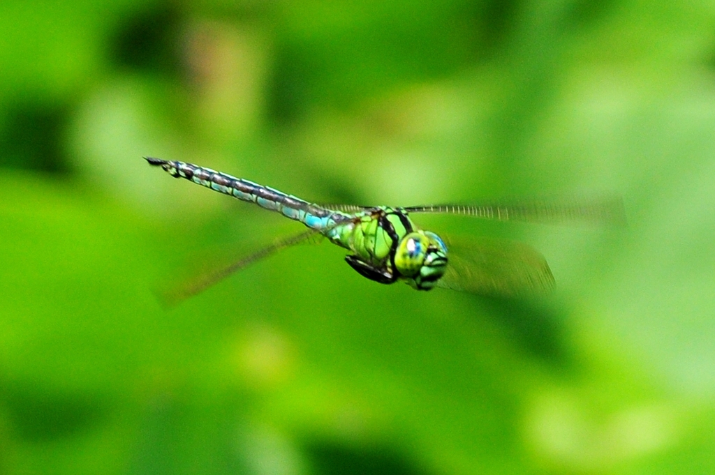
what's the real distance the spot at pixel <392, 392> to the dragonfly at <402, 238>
About 2.8 cm, straight-line.

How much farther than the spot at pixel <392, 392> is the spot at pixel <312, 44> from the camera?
Approximately 4.8 cm.

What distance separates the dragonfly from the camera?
Its depth is about 16.0 cm.

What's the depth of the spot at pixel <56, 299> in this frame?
Looks like 17.0 cm.

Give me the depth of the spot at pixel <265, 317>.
I'd estimate 17.7 cm.

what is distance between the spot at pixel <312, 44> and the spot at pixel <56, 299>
Estimated: 8.1 cm.

